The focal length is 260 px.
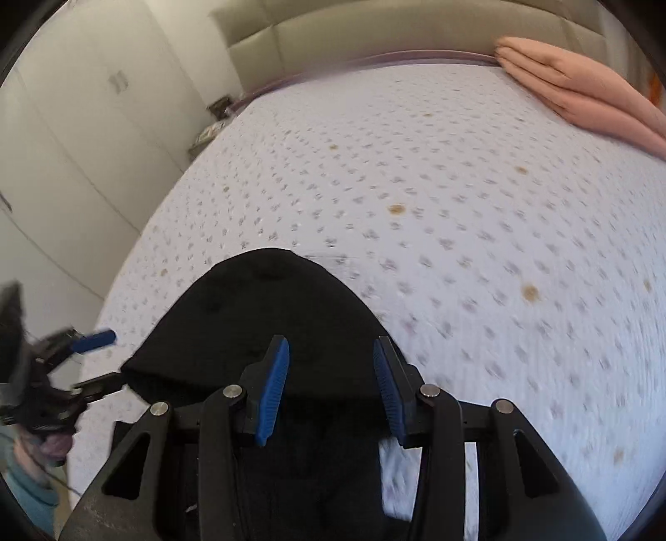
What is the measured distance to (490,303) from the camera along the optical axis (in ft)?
0.677

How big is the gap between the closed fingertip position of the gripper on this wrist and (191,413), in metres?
0.080

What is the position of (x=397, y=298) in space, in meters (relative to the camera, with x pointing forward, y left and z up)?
(0.238, -0.061, -0.021)

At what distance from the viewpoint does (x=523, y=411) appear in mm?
145

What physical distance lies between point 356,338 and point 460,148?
13.62 inches

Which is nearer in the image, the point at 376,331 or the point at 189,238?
the point at 376,331

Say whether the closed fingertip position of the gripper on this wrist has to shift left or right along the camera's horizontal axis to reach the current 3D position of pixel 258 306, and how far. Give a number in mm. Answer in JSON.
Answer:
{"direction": "left", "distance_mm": 75}

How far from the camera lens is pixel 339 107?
1.805 feet

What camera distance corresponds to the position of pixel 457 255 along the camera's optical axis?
24.4 centimetres

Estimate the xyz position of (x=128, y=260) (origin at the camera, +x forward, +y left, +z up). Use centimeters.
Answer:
(46.1, 48.9, 3.7)

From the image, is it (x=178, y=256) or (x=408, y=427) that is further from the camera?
(x=178, y=256)

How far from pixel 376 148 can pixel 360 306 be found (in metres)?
0.300

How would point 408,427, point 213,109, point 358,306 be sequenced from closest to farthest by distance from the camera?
1. point 408,427
2. point 358,306
3. point 213,109

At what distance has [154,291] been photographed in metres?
0.358

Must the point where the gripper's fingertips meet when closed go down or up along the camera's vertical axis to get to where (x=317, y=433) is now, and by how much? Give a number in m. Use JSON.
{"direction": "down", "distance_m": 0.089}

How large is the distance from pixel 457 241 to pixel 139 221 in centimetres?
138.6

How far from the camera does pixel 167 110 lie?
100.7 centimetres

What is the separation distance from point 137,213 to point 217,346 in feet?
4.097

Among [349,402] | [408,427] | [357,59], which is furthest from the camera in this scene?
[357,59]

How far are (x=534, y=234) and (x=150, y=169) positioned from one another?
5.052ft

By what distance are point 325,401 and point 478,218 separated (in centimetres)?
25.4

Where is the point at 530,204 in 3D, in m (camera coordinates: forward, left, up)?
(0.249, -0.254, 0.093)

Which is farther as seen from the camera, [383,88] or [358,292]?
[383,88]

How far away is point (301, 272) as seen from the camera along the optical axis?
256mm

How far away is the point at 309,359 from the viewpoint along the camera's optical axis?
200 mm

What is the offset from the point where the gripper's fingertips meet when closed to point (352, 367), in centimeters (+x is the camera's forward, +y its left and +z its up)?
(6.2, -1.3, -3.5)

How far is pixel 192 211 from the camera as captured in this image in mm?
461
